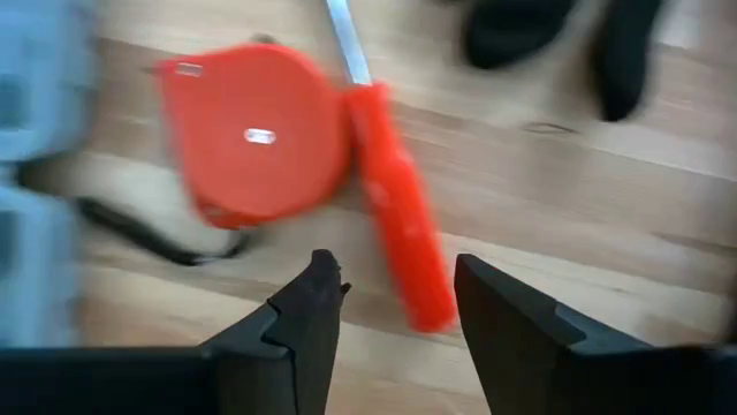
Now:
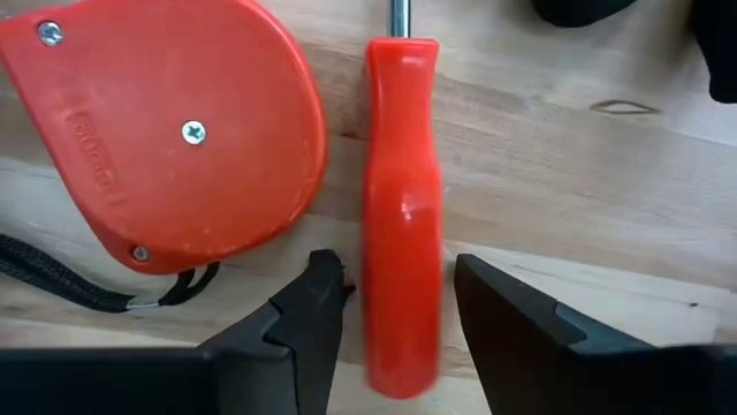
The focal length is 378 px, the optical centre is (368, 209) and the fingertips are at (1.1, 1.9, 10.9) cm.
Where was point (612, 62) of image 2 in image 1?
[533, 96]
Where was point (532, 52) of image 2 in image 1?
[471, 88]
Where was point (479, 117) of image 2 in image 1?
[440, 135]
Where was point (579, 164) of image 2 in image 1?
[516, 169]
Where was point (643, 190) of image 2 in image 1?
[570, 194]
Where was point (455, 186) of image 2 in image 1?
[430, 187]
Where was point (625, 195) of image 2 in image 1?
[556, 194]
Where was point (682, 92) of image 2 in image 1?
[590, 118]
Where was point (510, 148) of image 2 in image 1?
[465, 159]
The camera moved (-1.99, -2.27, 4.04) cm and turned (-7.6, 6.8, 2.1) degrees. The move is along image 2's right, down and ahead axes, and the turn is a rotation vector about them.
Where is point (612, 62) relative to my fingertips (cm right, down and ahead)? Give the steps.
In image 1: (533, 96)
Lens distortion: small
Without the rotation = (533, 96) rotated by (7.6, -6.8, -2.1) degrees = (484, 40)
Parallax in x = 484 - 612 = -128 px
Pixels from centre = 484 - 368 = 116 px
Depth = (focal length * move right - pixels from centre * move ahead) / parallax = (378 * (-1.99) - 116 * 4.04) / (-128) = (-752.22 - 468.64) / (-128) = -1220.86 / (-128) = 9.5 cm
Right of the camera = (x - centre x) * depth / focal length = (612 - 368) * 9.5 / 378 = 6.1 cm
Down from the camera = (y - centre y) * depth / focal length = (62 - 209) * 9.5 / 378 = -3.7 cm
From the fingertips = (right, down, depth) - fingertips = (6.1, -3.7, 9.5) - (1.1, 1.9, 10.9) = (5.0, -5.6, -1.4) cm
Would the fingertips close on that exact spot? no
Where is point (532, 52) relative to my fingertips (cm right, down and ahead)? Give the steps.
In image 1: (471, 88)
Lens distortion: small
Without the rotation = (471, 88) rotated by (7.6, -6.8, -2.1) degrees = (423, 31)
Parallax in x = 423 - 532 = -109 px
Pixels from centre = 423 - 368 = 55 px
Depth = (focal length * move right - pixels from centre * move ahead) / parallax = (378 * (-1.99) - 55 * 4.04) / (-109) = (-752.22 - 222.2) / (-109) = -974.42 / (-109) = 8.9 cm
Right of the camera = (x - centre x) * depth / focal length = (532 - 368) * 8.9 / 378 = 3.9 cm
Down from the camera = (y - centre y) * depth / focal length = (52 - 209) * 8.9 / 378 = -3.7 cm
From the fingertips = (right, down, depth) - fingertips = (3.9, -3.7, 8.9) - (1.1, 1.9, 10.9) = (2.8, -5.6, -2.0) cm
Would the fingertips close on that exact spot? no
